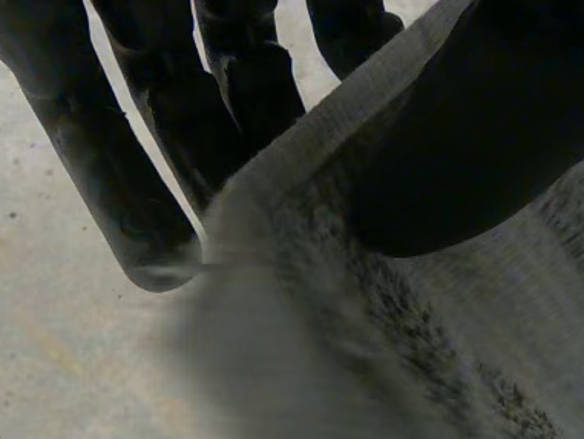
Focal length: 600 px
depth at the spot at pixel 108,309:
711 millimeters
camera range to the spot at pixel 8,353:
694 millimeters
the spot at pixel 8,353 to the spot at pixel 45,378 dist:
52 millimeters
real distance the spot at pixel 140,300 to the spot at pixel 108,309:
38 millimeters
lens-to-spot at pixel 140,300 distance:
715 millimeters
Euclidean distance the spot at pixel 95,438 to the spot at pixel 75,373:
77 millimeters
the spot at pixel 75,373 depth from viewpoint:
689 millimeters
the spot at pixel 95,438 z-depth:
668 millimeters
